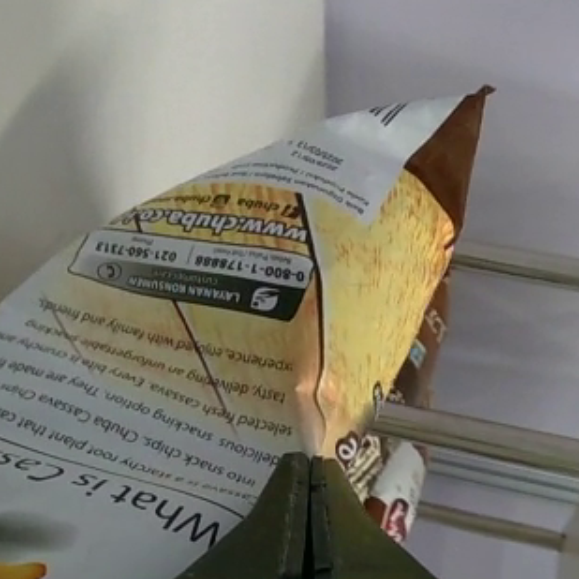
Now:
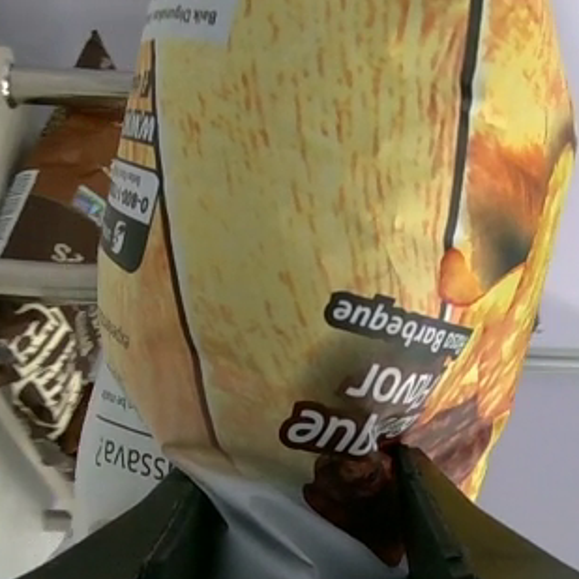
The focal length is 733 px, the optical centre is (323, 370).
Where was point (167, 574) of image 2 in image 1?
on the gripper
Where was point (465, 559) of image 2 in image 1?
on the gripper
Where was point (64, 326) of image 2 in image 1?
[378, 450]
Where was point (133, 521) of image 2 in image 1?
on the gripper
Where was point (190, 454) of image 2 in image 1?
moved
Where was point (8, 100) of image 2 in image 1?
hidden
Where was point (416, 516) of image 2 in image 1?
on the gripper
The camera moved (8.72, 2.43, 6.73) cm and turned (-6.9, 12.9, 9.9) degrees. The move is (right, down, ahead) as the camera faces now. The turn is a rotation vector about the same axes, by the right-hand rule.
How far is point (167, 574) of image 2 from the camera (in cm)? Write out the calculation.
In image 1: it moves with the camera, so can't triangulate
Estimated depth ≈ 8.6 cm
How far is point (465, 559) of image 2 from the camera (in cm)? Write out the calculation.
In image 1: it moves with the camera, so can't triangulate
Estimated depth ≈ 8.8 cm
